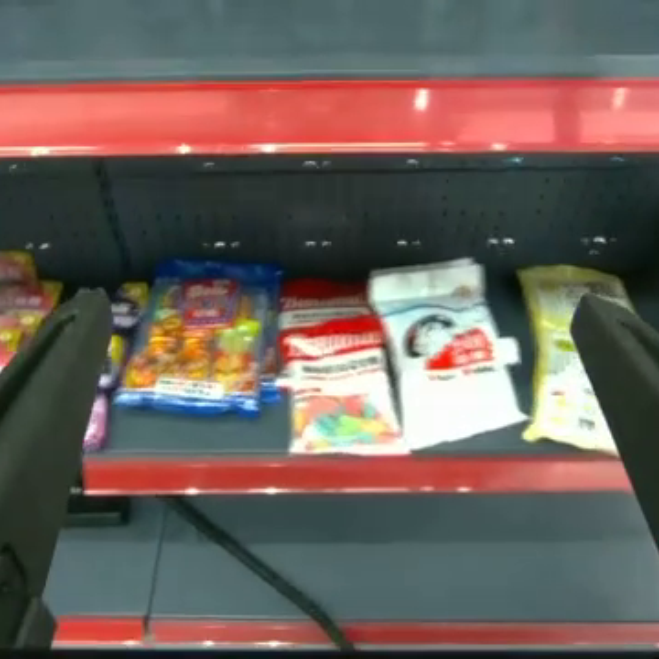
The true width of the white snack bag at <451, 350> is 128 mm.
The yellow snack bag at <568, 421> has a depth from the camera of 640 mm.
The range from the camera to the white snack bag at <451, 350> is 679 mm.
